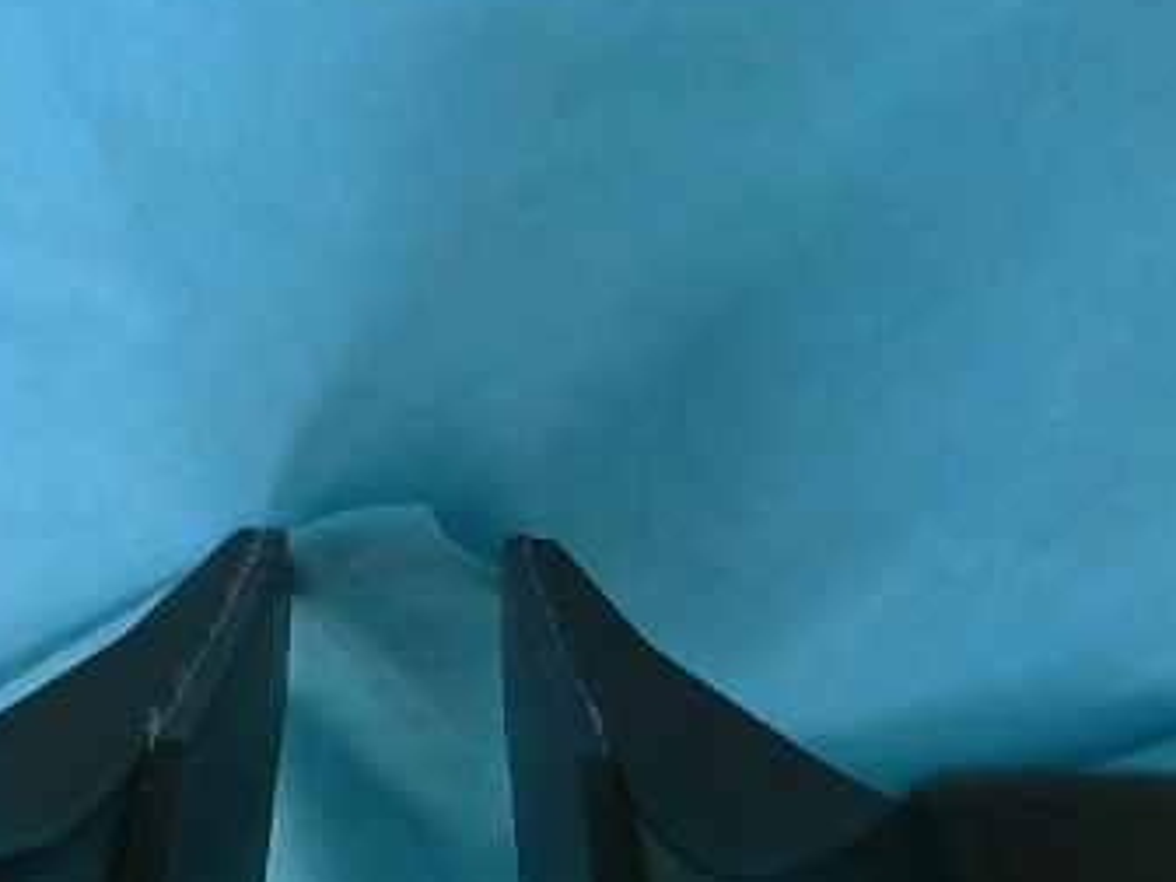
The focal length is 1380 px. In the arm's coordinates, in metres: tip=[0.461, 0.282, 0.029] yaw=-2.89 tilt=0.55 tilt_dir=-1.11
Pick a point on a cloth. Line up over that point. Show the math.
Cloth: pixel (820, 92)
Going straight down, the gripper lands at: (392, 543)
Offset right in the image ~ 0.042 m
Offset up in the image ~ 0.050 m
Image right, in the arm's axes = (cos(yaw), sin(yaw)) = (cos(-2.89), sin(-2.89)) = (-0.969, -0.249)
Image up, in the arm's axes = (-sin(yaw), cos(yaw)) = (0.249, -0.969)
Move = offset right * image right + offset up * image up = 0.042 * (-0.969, -0.249) + 0.050 * (0.249, -0.969) = (-0.028, -0.059) m
Target = tip + move = (0.461, 0.282) + (-0.028, -0.059) = (0.433, 0.223) m
Length of the move = sqrt((-0.028)**2 + (-0.059)**2) = 0.065 m
Lined up before the move (within 0.02 m)? 0.065 >= 0.02, so no
